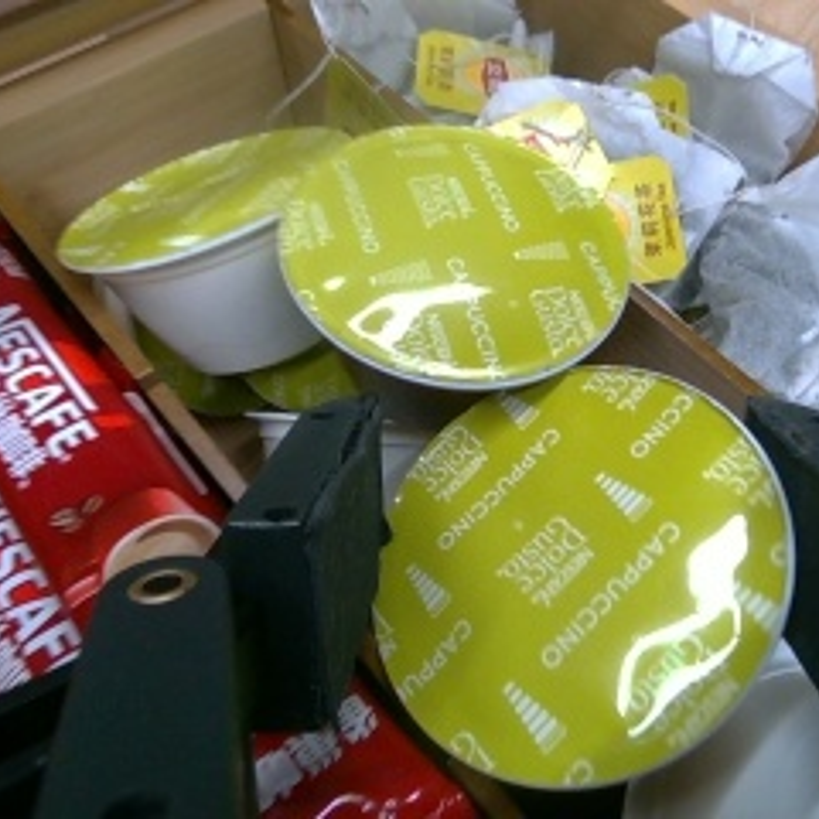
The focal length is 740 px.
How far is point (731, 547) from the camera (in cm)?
7.6
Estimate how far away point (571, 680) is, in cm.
7.2
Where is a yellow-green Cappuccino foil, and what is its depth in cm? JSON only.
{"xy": [581, 609], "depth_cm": 7.6}
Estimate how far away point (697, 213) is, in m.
0.156
